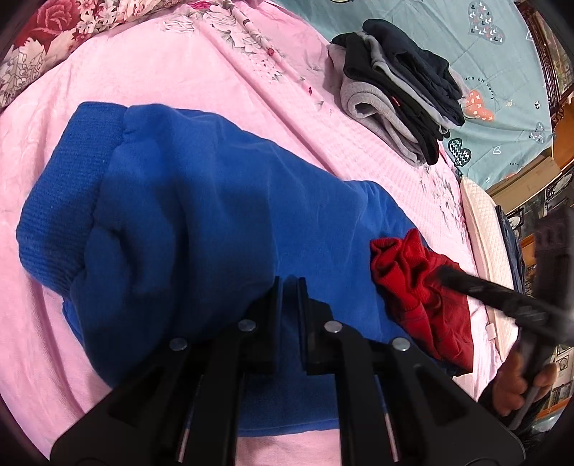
Q: Of pixel (266, 270) and the pink bedspread seen at (179, 64), is the latter farther from the camera?
A: yes
Q: I'd like to know the distance between pixel (369, 216) and pixel (446, 244). [inches] Answer in a sentence.
A: Measured in 3D, the distance from pixel (369, 216) to pixel (446, 244) is 11.7in.
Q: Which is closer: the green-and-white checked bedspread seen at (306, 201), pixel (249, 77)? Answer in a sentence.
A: I don't see the green-and-white checked bedspread anywhere in the frame.
Q: Please give distance of pixel (406, 308) from pixel (201, 159). [inches] Answer in a sentence.
A: The distance from pixel (406, 308) to pixel (201, 159) is 6.7in.
